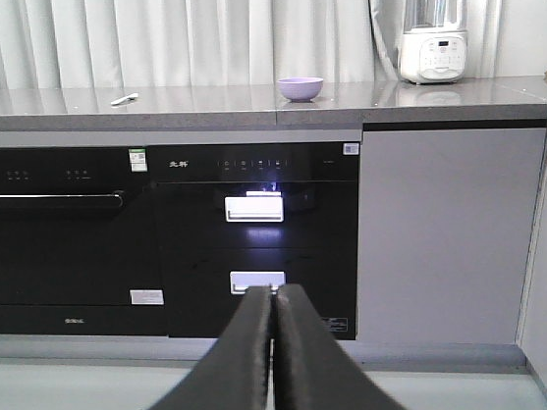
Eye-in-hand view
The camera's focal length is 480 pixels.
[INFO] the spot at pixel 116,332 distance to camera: 1.57 metres
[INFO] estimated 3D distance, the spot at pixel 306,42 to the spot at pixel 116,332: 1.21 metres
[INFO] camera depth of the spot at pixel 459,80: 1.69 metres
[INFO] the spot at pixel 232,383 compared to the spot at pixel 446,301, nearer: the spot at pixel 232,383
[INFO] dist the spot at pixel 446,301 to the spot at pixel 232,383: 1.48 metres
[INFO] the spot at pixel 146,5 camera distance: 1.83 metres
